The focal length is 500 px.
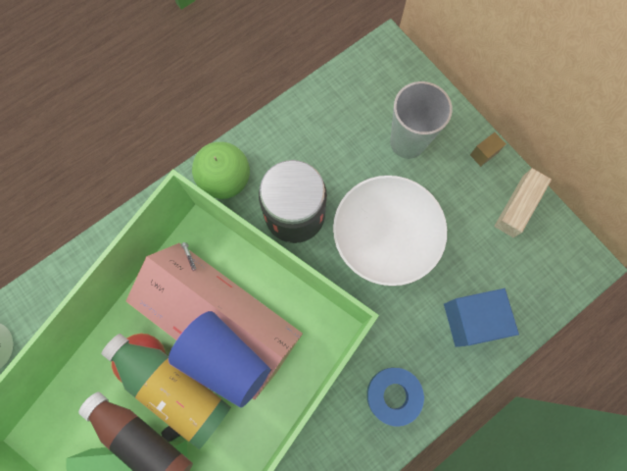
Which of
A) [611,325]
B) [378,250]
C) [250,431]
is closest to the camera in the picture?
[250,431]

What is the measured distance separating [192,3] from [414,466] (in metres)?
1.790

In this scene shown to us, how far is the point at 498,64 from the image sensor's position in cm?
72.2

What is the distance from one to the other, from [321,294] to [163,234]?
0.232 metres

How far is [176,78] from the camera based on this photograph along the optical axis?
1.822m

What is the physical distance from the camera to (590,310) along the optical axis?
1.623 metres

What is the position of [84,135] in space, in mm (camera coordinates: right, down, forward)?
(-806, -350, 1766)

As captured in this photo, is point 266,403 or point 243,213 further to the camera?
point 243,213

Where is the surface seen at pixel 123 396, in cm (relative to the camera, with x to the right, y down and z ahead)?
(-24.7, 21.0, 65.4)

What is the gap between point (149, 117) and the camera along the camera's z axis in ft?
5.854

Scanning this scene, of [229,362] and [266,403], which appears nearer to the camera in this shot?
[229,362]

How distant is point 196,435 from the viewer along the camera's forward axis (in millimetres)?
550

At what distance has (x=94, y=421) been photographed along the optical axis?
549 mm

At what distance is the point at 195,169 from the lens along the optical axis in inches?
26.40

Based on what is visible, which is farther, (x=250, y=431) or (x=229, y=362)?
(x=250, y=431)

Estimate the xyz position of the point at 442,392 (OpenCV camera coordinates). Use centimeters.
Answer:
(16.9, 20.7, 66.0)

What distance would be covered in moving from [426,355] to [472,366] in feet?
0.204

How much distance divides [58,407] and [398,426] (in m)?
0.439

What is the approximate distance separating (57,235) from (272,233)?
4.160 feet

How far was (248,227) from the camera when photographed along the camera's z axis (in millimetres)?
589

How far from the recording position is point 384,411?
2.086 feet

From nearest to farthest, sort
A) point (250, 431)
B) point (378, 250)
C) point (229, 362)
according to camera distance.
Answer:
point (229, 362) → point (250, 431) → point (378, 250)

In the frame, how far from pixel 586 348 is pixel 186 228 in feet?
4.654
